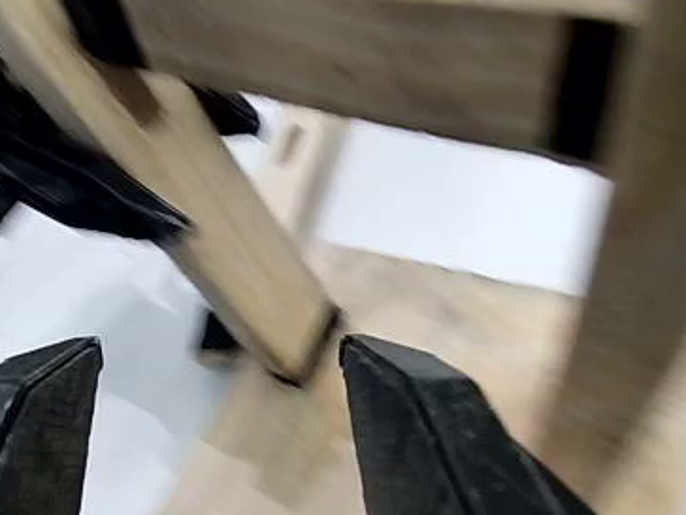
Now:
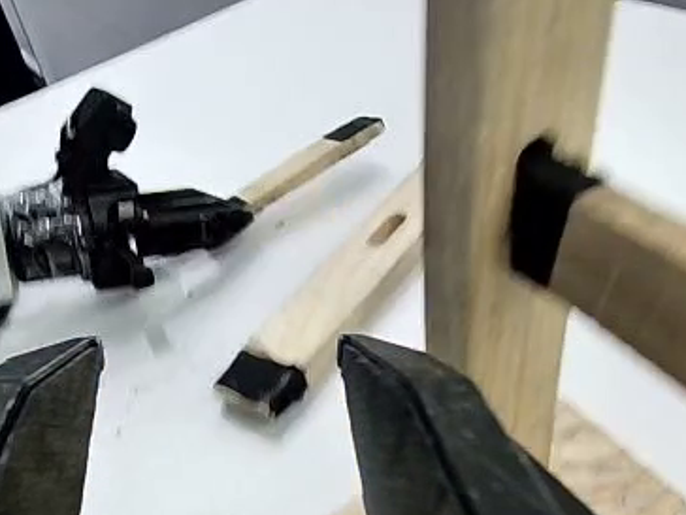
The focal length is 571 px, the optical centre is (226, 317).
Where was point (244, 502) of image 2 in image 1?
[142, 403]
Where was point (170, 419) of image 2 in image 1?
hidden
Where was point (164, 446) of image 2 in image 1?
hidden
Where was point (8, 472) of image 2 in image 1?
on the gripper
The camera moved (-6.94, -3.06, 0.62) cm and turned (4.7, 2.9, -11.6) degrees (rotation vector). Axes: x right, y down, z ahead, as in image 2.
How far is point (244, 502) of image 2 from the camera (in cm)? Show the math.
In image 1: (142, 403)
Lens distortion: small
Corrected for the turn = (142, 403) rotated by (-4.7, -2.9, 11.6) degrees = (90, 430)
Disparity in x = 90 - 244 = -154 px
Pixels from centre = 90 - 226 = -136 px
Depth = (focal length · move right - pixels from centre · move ahead) / disparity = (571 · (-6.94) - (-136) · 0.62) / (-154) = (-3962.74 - (-84.32)) / (-154) = -3878.42 / (-154) = 25.2 cm
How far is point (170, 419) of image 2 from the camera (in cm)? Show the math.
In image 1: hidden, so can't triangulate
Depth by eye ≈ 29.6 cm
